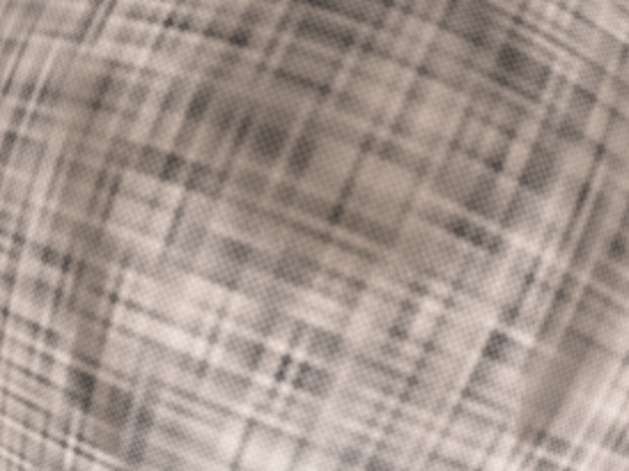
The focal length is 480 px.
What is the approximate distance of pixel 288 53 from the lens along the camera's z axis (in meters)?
0.098

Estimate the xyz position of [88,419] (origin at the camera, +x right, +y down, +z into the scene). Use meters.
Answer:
(-0.054, 0.041, 0.100)

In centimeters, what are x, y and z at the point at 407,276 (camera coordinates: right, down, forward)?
(1.9, 0.8, 9.7)

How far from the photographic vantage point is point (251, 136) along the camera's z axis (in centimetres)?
9.8

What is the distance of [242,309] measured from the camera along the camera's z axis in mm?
98

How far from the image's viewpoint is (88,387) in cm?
10.0

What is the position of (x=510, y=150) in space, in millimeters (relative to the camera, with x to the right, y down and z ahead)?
(40, -19, 96)

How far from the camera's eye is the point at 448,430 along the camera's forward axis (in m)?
0.096

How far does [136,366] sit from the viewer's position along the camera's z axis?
10.0 centimetres

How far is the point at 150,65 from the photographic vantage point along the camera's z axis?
99 millimetres

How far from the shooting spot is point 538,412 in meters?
0.095

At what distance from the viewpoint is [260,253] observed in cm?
9.8
